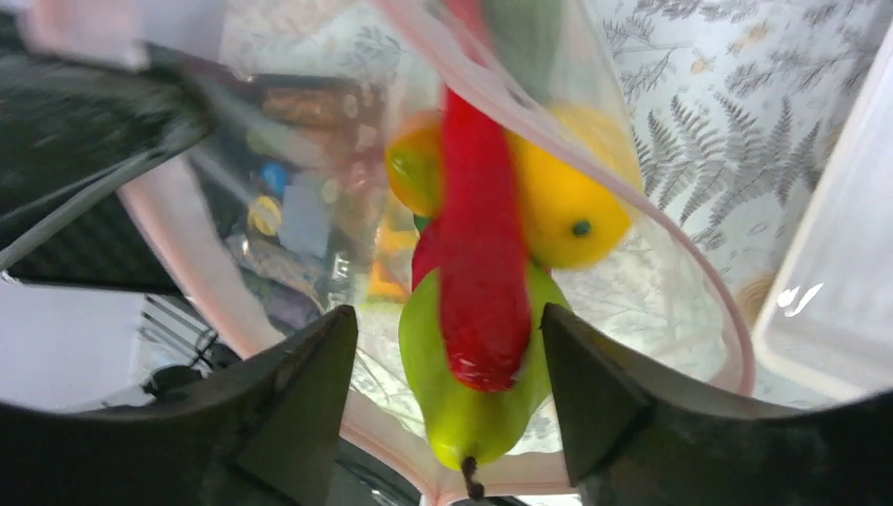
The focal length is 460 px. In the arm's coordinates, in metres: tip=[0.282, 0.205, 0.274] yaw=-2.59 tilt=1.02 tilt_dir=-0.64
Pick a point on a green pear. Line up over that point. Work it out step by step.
Green pear: pixel (462, 401)
Going straight down, the gripper lands at: (448, 314)
Error right in the image ≈ 0.011 m
Error up in the image ≈ -0.023 m
Image right, in the arm's axes = (cos(yaw), sin(yaw)) = (cos(-2.59), sin(-2.59)) = (-0.852, -0.524)
Image up, in the arm's axes = (-sin(yaw), cos(yaw)) = (0.524, -0.852)
Move = error right × image right + error up × image up = 0.011 × (-0.852, -0.524) + (-0.023) × (0.524, -0.852) = (-0.021, 0.014) m
Goal = tip + move = (0.282, 0.205) + (-0.021, 0.014) = (0.261, 0.219) m
Length of the move = √((-0.021)² + 0.014²) = 0.025 m
Lined up before the move (within 0.02 m)? 0.025 ≥ 0.02, so no
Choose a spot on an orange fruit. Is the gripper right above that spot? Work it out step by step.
Orange fruit: pixel (415, 163)
Going straight down, the gripper lands at: (448, 314)
Error right in the image ≈ -0.023 m
Error up in the image ≈ 0.056 m
Image right, in the arm's axes = (cos(yaw), sin(yaw)) = (cos(-2.59), sin(-2.59)) = (-0.852, -0.524)
Image up, in the arm's axes = (-sin(yaw), cos(yaw)) = (0.524, -0.852)
Move = error right × image right + error up × image up = -0.023 × (-0.852, -0.524) + 0.056 × (0.524, -0.852) = (0.049, -0.036) m
Goal = tip + move = (0.282, 0.205) + (0.049, -0.036) = (0.331, 0.169) m
Length of the move = √(0.049² + (-0.036)²) = 0.061 m
Lined up (within 0.02 m)? 0.061 ≥ 0.02, so no
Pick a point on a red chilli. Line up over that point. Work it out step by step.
Red chilli: pixel (479, 265)
Going straight down, the gripper lands at: (448, 314)
Error right in the image ≈ 0.014 m
Error up in the image ≈ 0.016 m
Image right, in the arm's axes = (cos(yaw), sin(yaw)) = (cos(-2.59), sin(-2.59)) = (-0.852, -0.524)
Image up, in the arm's axes = (-sin(yaw), cos(yaw)) = (0.524, -0.852)
Move = error right × image right + error up × image up = 0.014 × (-0.852, -0.524) + 0.016 × (0.524, -0.852) = (-0.004, -0.021) m
Goal = tip + move = (0.282, 0.205) + (-0.004, -0.021) = (0.278, 0.184) m
Length of the move = √((-0.004)² + (-0.021)²) = 0.021 m
Lined up before the move (within 0.02 m)? 0.021 ≥ 0.02, so no
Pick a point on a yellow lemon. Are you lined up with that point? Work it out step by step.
Yellow lemon: pixel (574, 206)
Going straight down, the gripper lands at: (448, 314)
Error right in the image ≈ 0.033 m
Error up in the image ≈ 0.037 m
Image right, in the arm's axes = (cos(yaw), sin(yaw)) = (cos(-2.59), sin(-2.59)) = (-0.852, -0.524)
Image up, in the arm's axes = (-sin(yaw), cos(yaw)) = (0.524, -0.852)
Move = error right × image right + error up × image up = 0.033 × (-0.852, -0.524) + 0.037 × (0.524, -0.852) = (-0.009, -0.049) m
Goal = tip + move = (0.282, 0.205) + (-0.009, -0.049) = (0.273, 0.156) m
Length of the move = √((-0.009)² + (-0.049)²) = 0.050 m
Lined up (within 0.02 m)? 0.050 ≥ 0.02, so no
